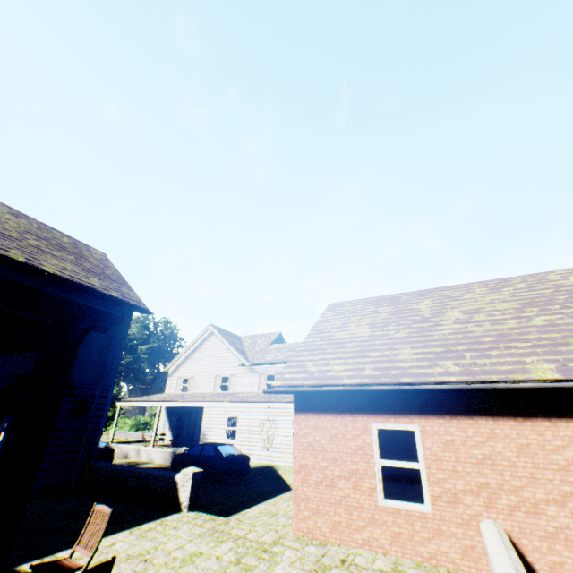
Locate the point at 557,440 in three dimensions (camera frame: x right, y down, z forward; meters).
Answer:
(5.09, 2.88, 5.38)

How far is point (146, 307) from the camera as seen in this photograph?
13641 mm

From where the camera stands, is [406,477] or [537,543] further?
[406,477]

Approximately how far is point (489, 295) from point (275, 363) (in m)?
18.2

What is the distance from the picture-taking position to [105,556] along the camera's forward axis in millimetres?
5410

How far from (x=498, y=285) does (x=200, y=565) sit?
1221cm

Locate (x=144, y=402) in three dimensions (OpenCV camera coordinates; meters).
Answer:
(-11.86, 9.69, 23.94)

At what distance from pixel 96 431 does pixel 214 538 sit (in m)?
7.30

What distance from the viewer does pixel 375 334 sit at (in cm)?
955

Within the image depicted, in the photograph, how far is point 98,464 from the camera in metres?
10.3

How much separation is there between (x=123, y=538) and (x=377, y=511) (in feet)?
18.2

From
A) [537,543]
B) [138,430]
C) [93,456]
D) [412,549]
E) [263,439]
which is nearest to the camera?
[537,543]

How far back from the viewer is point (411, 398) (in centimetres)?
671

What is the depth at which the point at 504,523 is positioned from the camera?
5281mm

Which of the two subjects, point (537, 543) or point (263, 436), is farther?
point (263, 436)

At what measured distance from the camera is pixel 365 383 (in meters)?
7.07

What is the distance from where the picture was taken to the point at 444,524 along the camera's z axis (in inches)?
222

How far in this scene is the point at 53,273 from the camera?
1032 centimetres

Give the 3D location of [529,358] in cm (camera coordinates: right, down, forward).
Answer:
(534, 158, 629)

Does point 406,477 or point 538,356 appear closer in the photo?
point 538,356

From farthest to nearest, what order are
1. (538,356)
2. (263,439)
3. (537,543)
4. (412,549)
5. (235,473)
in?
(263,439), (235,473), (538,356), (412,549), (537,543)

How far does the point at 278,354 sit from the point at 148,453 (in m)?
12.4

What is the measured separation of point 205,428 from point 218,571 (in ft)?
55.3
